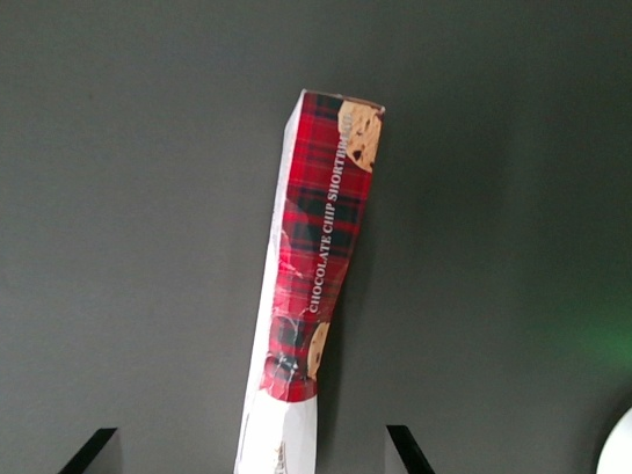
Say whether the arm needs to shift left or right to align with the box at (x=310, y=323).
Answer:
Right.
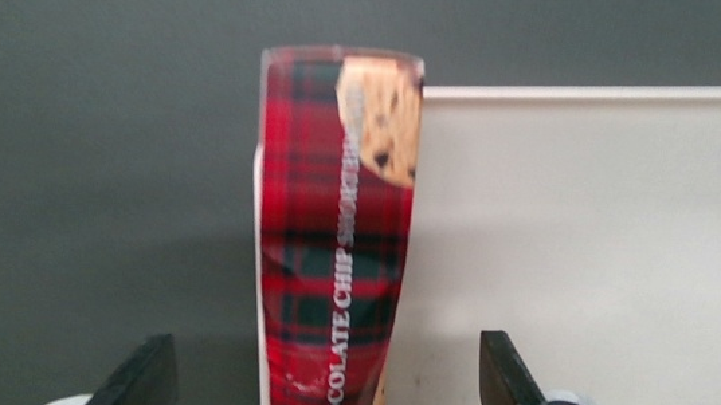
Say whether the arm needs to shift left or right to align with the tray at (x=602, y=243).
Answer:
Right.
